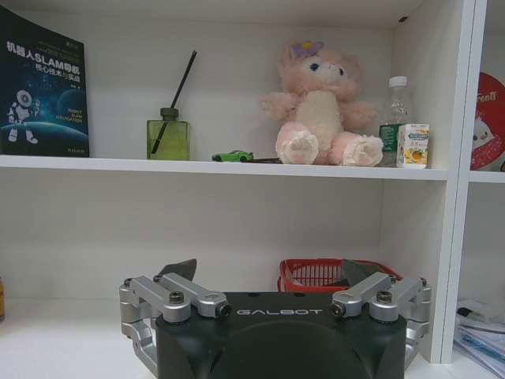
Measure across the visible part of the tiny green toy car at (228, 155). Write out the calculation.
True size: about 7.3 cm
Endpoints: (213, 155), (252, 156)
Size in the image = sqrt((252 - 213)^2 + (156 - 155)^2) = 39 px
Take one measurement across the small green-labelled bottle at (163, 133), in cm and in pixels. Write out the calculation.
True size: about 9.3 cm
Endpoints: (147, 133), (188, 133)
Size in the image = 188 - 147 = 41 px
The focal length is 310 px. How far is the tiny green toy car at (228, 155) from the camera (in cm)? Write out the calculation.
Depth = focal length * true size / size in the image = 310 * 7.3 / 39 = 58.0 cm
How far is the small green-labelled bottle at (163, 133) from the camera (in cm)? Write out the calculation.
Depth = focal length * true size / size in the image = 310 * 9.3 / 41 = 70.3 cm
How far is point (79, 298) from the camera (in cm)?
75.9
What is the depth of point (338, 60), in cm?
63.6
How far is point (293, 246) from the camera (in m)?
0.77
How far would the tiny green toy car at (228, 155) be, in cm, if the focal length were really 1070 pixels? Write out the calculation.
Depth = focal length * true size / size in the image = 1070 * 7.3 / 39 = 200.3 cm
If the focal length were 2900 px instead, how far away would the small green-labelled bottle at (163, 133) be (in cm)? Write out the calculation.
Depth = focal length * true size / size in the image = 2900 * 9.3 / 41 = 657.8 cm
